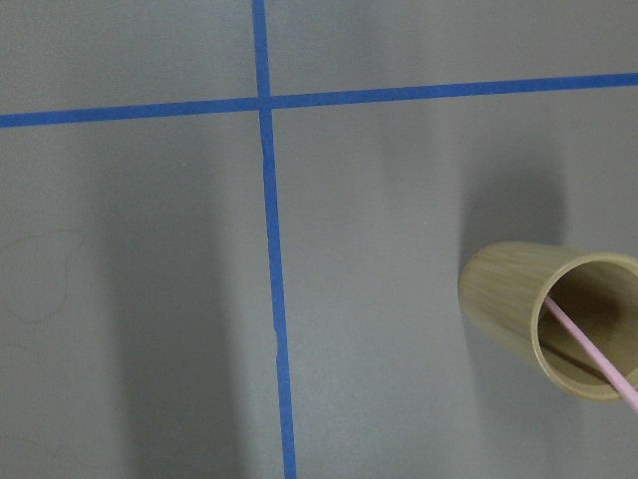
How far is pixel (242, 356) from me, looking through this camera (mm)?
374 mm
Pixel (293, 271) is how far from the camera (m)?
0.371 m
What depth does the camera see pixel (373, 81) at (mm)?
364 mm
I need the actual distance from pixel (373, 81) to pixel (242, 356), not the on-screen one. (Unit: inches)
9.6 in
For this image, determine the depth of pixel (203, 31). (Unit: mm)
359 mm
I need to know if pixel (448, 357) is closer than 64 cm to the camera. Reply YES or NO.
YES
